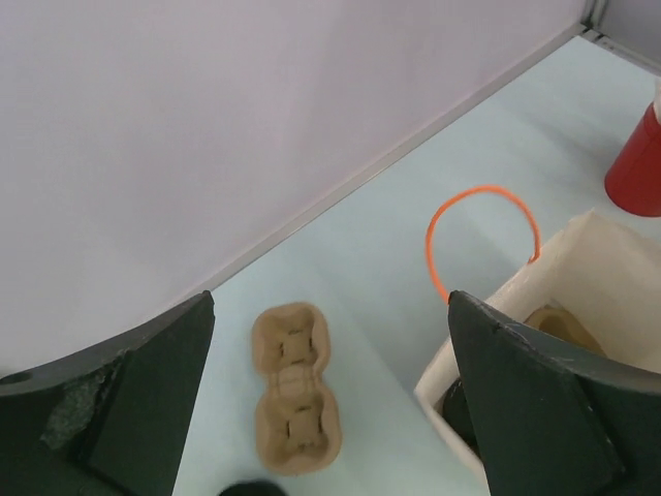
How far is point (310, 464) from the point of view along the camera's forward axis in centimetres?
47.5

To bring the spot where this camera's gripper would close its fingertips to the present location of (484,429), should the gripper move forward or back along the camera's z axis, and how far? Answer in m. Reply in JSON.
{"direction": "back", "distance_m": 0.036}

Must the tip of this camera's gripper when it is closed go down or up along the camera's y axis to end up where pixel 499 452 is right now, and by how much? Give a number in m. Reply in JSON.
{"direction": "down", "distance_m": 0.035}

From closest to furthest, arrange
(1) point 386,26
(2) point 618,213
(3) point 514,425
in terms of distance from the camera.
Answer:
(3) point 514,425, (1) point 386,26, (2) point 618,213

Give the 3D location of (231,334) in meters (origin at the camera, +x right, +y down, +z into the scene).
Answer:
(-0.163, 0.132, 0.643)

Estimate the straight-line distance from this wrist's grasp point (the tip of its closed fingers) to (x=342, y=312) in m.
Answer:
0.472

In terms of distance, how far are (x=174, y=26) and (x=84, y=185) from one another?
8.12 inches

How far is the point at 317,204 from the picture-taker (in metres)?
0.717

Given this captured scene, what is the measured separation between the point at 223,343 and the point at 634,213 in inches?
25.30

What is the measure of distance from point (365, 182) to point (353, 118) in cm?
12.5

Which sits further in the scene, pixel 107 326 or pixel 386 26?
pixel 107 326

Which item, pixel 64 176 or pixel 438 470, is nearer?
pixel 64 176

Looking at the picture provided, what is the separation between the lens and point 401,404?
21.22 inches

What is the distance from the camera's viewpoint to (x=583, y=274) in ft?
1.280

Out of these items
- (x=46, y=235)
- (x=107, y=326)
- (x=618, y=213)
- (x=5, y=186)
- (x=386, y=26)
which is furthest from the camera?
(x=107, y=326)

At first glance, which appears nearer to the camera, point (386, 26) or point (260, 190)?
point (386, 26)

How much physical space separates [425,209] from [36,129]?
0.518 metres

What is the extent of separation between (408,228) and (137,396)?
587 millimetres

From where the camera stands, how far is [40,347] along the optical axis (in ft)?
1.972

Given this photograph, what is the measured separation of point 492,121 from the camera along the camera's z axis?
704mm

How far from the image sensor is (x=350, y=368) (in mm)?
575

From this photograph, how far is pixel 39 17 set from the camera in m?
0.337

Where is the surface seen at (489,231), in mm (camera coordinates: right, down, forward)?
(237, -30, 616)

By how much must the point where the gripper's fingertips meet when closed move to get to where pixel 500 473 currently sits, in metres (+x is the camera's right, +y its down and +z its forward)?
(0.045, 0.040, -0.046)

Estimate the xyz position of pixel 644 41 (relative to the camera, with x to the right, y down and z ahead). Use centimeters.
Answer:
(56.4, -38.0, 72.7)

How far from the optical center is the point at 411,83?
639mm
